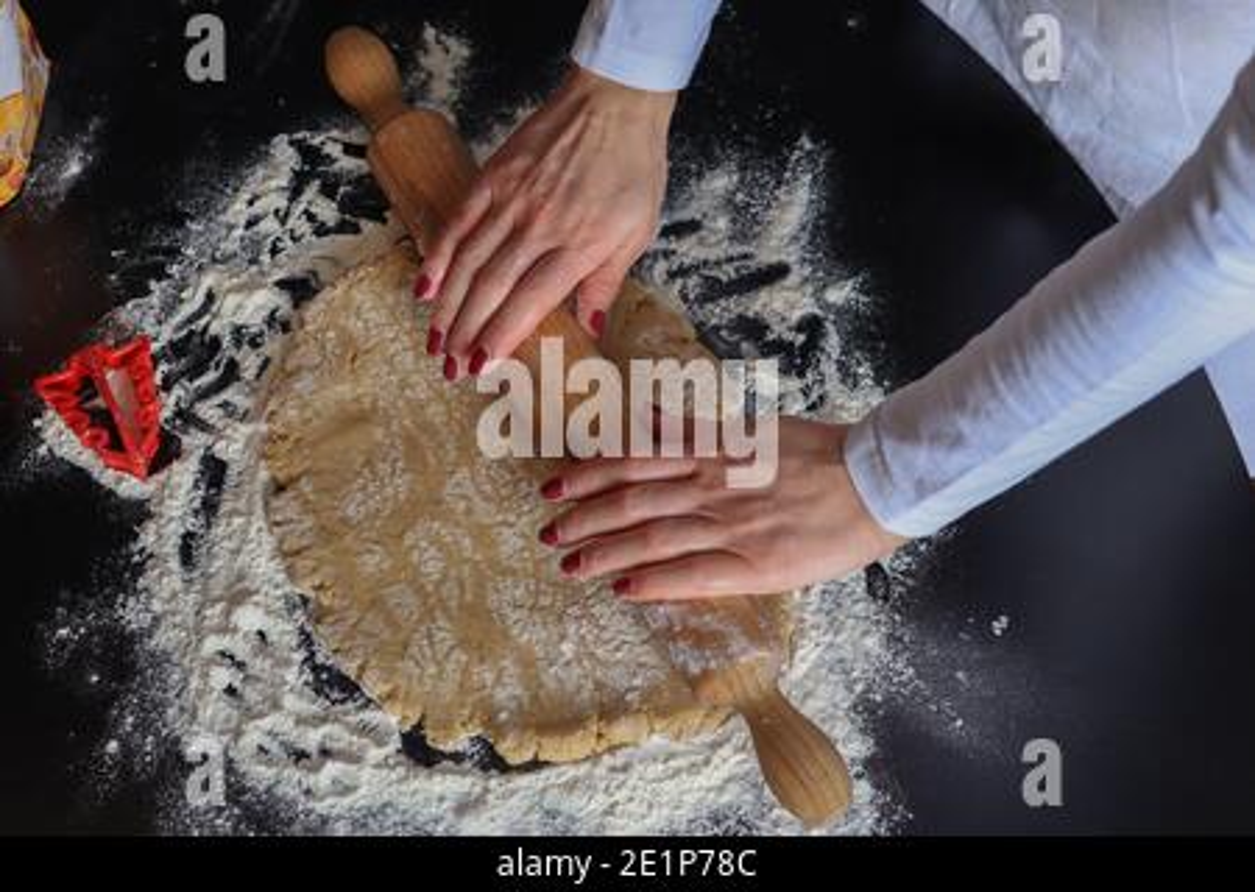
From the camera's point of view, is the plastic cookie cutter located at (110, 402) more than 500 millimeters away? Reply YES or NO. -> YES.
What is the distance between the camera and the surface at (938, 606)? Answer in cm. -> Somewhere near 107.3 centimeters.
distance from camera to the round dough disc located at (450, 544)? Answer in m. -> About 1.075 meters from the camera.
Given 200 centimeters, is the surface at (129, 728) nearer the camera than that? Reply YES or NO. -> YES.
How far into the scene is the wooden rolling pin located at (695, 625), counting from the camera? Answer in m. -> Roughly 1.024 meters from the viewpoint.
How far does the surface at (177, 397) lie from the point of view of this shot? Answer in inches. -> 43.5 inches, roughly.
